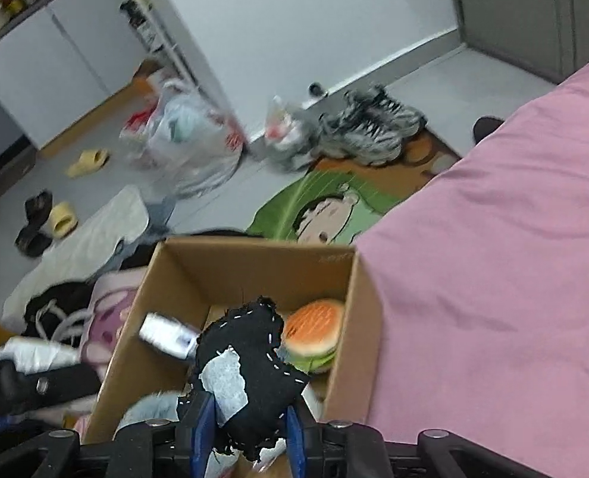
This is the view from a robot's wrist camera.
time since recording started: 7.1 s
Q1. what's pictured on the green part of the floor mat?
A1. a cartoon face

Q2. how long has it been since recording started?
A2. 7.1 s

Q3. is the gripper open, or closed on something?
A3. closed on something

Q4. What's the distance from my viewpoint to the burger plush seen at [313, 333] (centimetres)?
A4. 29

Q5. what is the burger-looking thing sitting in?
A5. a cardboard box

